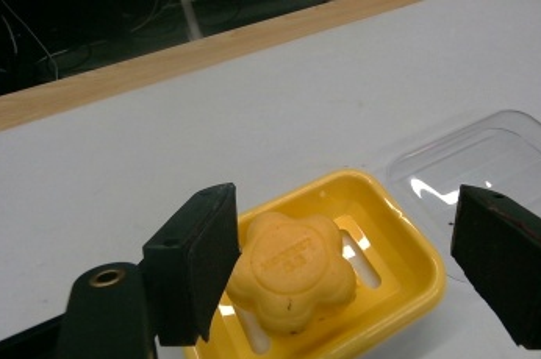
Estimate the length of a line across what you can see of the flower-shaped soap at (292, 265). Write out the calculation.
Real size ≈ 5.3 cm
Edge pixels: (288, 333), (296, 221)
Size in pixels = √((296 - 288)² + (333 - 221)²) = 112 px
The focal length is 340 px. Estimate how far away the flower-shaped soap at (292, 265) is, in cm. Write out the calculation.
Depth = focal length × real size / size in pixels = 340 × 5.3 / 112 = 16.1 cm
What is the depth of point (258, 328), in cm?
18.1
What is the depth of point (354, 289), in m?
0.163
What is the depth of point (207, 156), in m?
0.263
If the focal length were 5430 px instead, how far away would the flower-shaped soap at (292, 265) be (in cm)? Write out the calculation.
Depth = focal length × real size / size in pixels = 5430 × 5.3 / 112 = 257.0 cm
